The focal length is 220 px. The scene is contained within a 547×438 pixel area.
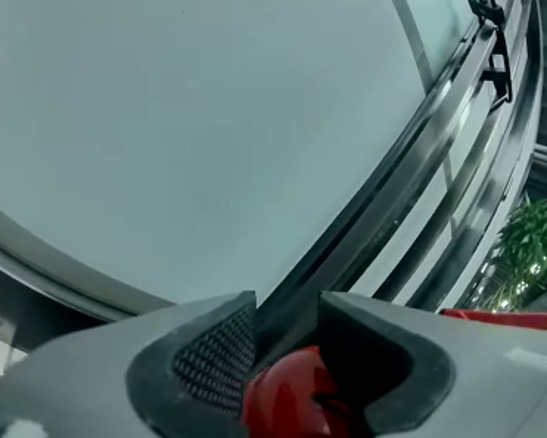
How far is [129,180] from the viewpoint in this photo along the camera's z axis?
0.21 m

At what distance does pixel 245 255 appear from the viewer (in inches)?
13.01

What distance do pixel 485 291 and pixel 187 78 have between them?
3145mm

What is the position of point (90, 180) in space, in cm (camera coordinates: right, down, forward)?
(-19.0, -3.5, 19.5)

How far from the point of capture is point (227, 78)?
0.678 feet

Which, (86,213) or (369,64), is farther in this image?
(369,64)

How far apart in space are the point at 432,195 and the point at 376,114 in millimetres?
370

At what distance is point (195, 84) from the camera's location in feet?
0.65

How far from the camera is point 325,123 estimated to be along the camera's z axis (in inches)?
11.24

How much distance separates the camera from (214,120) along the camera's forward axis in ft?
0.73

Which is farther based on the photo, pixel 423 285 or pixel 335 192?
pixel 423 285

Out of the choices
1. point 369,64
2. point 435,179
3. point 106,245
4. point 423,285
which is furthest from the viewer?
point 423,285

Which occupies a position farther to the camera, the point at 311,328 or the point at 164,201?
the point at 311,328

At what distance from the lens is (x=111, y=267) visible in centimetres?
24.9

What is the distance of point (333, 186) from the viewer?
0.35 metres

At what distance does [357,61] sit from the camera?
0.26 m

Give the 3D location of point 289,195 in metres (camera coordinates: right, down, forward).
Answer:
(0.023, -0.034, 0.315)

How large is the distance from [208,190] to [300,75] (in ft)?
0.59

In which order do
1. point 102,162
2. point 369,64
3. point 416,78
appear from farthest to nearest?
point 416,78 > point 369,64 > point 102,162

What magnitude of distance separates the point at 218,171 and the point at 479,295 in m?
3.06

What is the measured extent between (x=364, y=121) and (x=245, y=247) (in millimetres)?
270

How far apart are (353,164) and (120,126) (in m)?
0.33

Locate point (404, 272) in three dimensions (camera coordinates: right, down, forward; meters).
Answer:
(0.294, 0.127, 0.455)
